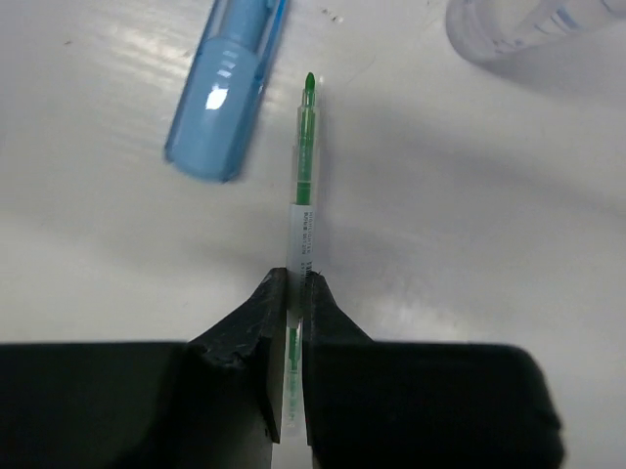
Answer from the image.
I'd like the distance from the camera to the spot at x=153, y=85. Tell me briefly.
Its depth is about 5.6 in.
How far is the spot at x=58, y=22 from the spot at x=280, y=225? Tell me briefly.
About 4.2 in apart.
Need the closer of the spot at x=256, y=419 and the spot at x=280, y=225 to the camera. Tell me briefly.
the spot at x=256, y=419
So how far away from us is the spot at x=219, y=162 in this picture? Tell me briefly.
Around 5.5 in.
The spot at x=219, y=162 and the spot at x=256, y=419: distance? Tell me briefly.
It's about 3.9 in.
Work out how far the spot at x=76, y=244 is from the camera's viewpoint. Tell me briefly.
Estimated at 6.2 in.
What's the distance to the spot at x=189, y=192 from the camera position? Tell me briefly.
I'd estimate 6.1 in.
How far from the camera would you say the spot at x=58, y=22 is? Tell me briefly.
That's 5.3 in.
